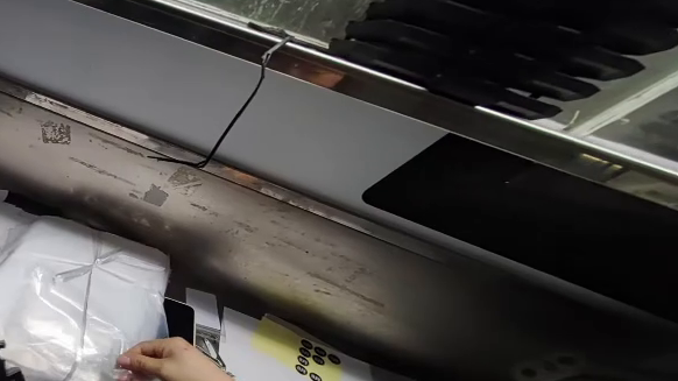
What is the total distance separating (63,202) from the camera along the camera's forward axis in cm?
50.9

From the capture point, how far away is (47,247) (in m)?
0.381

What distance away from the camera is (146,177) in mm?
505

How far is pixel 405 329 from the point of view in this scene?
707 mm

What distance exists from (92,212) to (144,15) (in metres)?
0.384

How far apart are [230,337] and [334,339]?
7.59 inches

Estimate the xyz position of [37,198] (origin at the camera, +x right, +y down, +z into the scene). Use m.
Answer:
(-0.415, -0.005, 0.496)

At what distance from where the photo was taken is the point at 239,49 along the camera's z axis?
11.46 inches

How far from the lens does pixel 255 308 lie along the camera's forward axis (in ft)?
2.135

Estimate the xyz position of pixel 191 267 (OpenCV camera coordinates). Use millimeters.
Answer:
(-185, 159, 611)

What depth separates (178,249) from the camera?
1.919ft

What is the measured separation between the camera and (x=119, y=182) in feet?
1.653

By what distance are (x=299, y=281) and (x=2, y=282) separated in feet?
1.447

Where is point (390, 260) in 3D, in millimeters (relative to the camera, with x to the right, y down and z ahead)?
(66, 123, 640)

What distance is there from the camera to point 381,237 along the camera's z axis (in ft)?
2.003
